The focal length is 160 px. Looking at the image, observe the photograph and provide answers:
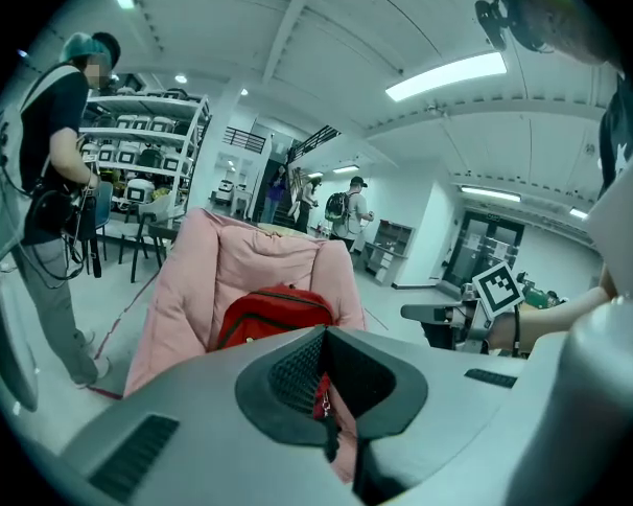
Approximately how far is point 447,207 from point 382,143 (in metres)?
2.159

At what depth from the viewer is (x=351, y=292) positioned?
1.869 feet

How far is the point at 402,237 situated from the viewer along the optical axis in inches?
119.50

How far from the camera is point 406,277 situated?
10.438 ft

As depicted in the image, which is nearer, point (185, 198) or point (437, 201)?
point (185, 198)

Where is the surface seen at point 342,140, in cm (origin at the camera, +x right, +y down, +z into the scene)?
(58.2, -264.5, 324.0)

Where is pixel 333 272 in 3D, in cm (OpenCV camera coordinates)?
(6.7, 7.5, 60.8)

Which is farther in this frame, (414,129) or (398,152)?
(398,152)

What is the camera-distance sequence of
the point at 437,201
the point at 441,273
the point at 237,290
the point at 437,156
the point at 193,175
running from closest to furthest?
the point at 237,290 < the point at 193,175 < the point at 437,156 < the point at 437,201 < the point at 441,273

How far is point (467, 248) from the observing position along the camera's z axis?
3.555m

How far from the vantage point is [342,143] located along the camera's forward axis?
11.130 ft

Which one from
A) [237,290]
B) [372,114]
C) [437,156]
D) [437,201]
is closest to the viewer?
[237,290]

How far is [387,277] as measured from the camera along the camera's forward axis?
10.527ft

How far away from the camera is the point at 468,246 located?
3533 mm

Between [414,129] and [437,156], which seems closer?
[414,129]

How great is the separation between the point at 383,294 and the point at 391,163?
9.718 feet

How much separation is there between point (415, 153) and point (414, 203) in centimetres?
107.5

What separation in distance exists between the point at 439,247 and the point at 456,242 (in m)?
1.184

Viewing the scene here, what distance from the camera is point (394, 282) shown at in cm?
320.7

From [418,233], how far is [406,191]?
39.10 inches

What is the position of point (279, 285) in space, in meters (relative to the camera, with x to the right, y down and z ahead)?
(-0.135, 0.120, 0.563)

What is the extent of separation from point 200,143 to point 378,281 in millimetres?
4081

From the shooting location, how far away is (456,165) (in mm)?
2309
